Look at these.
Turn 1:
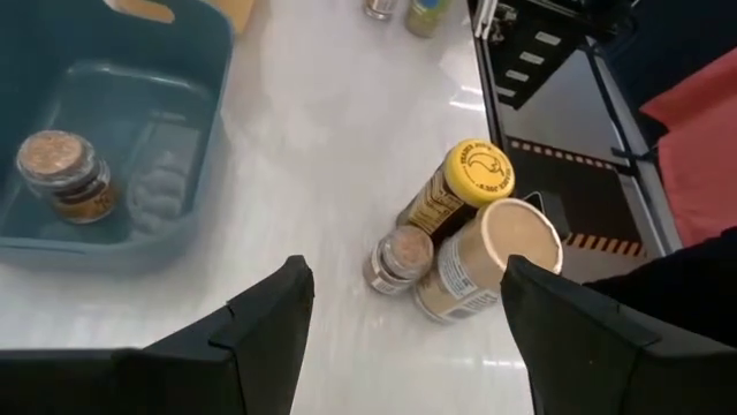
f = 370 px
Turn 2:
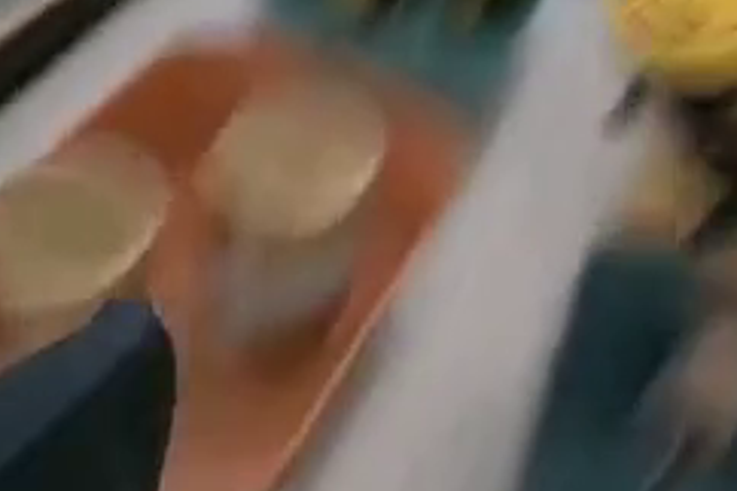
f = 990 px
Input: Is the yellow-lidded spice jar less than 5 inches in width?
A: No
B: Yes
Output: B
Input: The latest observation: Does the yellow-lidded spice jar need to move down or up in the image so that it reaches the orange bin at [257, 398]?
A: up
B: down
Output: B
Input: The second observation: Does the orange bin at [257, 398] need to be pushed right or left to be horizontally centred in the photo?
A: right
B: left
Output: A
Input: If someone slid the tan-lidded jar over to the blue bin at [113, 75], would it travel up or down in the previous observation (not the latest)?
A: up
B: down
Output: A
